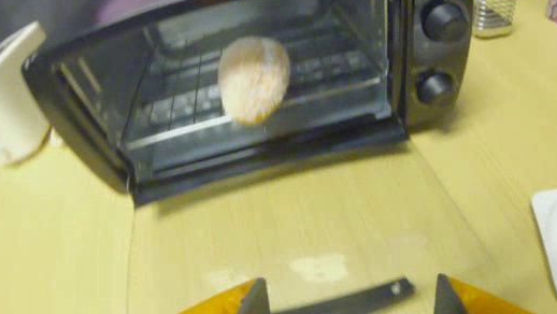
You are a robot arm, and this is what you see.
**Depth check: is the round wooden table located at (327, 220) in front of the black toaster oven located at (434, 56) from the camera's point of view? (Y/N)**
N.

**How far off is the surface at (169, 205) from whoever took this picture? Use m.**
0.343

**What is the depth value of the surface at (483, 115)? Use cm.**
34.1

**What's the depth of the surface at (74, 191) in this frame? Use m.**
0.389

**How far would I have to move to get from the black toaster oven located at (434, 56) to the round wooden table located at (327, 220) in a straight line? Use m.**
0.183

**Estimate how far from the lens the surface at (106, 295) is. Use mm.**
278

